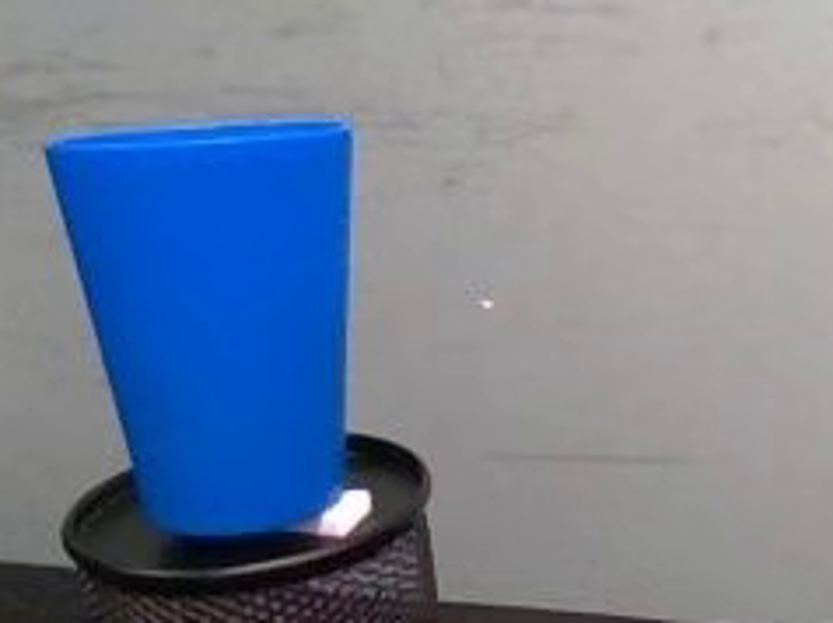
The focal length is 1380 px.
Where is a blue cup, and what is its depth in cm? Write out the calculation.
Pixel: (204, 225)
Opposite edges: (198, 128), (213, 533)
Size in pixels = √((213 - 198)² + (533 - 128)²) = 405 px
True size ≈ 8.3 cm
Depth = focal length × true size / size in pixels = 1380 × 8.3 / 405 = 28.3 cm
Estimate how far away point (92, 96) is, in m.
0.813
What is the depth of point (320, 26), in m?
0.754
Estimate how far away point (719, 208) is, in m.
0.722
